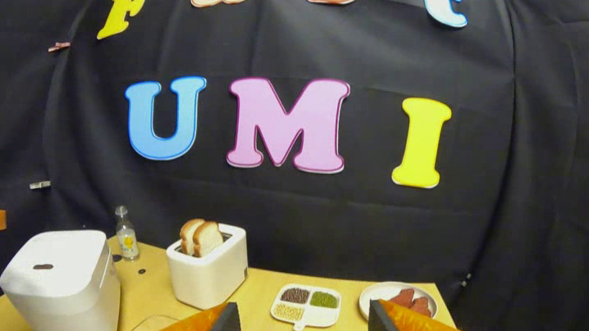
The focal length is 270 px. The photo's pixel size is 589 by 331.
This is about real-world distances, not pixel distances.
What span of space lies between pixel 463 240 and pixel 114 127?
135.6 cm

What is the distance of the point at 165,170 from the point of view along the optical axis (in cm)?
80.8

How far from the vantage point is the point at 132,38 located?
2.364 feet

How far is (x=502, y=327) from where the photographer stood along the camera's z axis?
1.620ft

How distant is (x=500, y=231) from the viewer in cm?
67.6

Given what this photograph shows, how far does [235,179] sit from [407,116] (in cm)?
57.1

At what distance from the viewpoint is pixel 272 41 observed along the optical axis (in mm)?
737

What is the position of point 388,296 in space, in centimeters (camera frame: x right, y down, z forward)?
(24.0, 37.5, 56.2)

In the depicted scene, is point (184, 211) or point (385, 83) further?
point (184, 211)

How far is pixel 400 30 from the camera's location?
71.0cm

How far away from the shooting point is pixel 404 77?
72.6cm

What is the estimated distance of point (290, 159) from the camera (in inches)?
30.57

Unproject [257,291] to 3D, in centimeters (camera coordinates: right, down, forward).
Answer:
(-9.8, 36.5, 60.0)

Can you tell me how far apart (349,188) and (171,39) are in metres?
0.823

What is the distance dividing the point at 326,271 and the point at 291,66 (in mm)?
751
